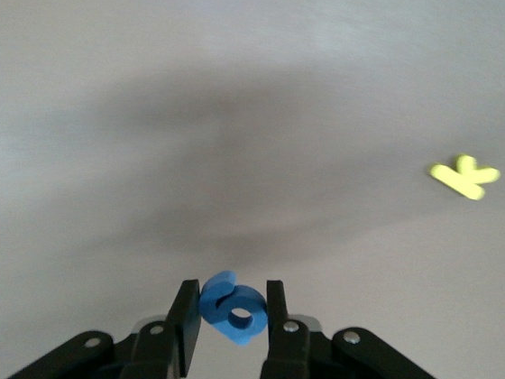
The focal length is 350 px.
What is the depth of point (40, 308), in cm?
25.0
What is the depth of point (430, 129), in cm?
20.5
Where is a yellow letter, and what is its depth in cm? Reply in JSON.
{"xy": [467, 173], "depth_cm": 20.4}
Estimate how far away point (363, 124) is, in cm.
20.6
